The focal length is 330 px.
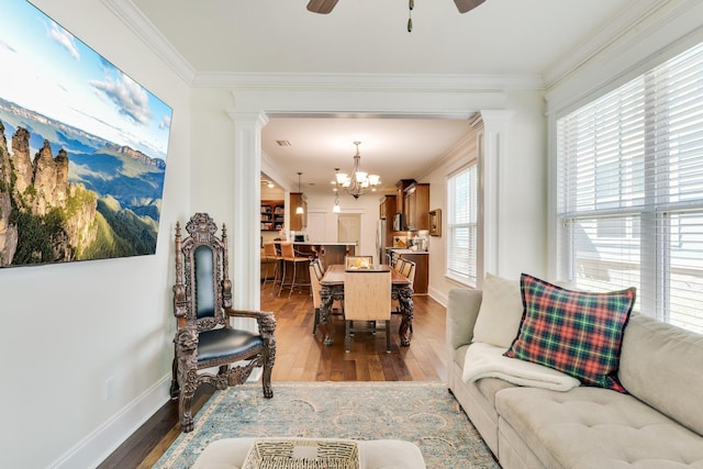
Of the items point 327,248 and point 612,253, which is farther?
point 327,248

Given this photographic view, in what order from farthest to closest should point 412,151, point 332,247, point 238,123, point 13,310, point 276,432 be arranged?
point 332,247 > point 412,151 > point 238,123 > point 276,432 > point 13,310

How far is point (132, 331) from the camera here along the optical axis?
2.14 meters

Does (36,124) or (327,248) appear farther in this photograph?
(327,248)

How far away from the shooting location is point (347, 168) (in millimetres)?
7000

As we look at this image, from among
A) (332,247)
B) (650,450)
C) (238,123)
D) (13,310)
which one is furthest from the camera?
(332,247)

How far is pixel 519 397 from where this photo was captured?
1566 mm

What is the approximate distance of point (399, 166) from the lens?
6.69 m

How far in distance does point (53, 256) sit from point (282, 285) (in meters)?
5.72

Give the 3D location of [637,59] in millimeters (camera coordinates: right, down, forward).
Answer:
(1742, -1063, 2016)

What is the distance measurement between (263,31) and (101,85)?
108cm

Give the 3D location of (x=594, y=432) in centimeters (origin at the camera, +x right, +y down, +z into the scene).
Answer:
(93, 75, 126)

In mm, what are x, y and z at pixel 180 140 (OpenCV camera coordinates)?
(-1407, -778, 2727)

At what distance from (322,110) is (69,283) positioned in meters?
2.16

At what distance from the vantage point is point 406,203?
25.9 ft

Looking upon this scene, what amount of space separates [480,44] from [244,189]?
2.17 metres

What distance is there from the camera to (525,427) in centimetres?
141

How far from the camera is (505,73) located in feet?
9.29

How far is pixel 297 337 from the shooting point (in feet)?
12.9

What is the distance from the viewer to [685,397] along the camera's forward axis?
131 cm

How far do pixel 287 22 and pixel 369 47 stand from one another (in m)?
0.62

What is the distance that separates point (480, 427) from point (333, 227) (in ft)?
30.6

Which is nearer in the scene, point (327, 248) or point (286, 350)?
point (286, 350)
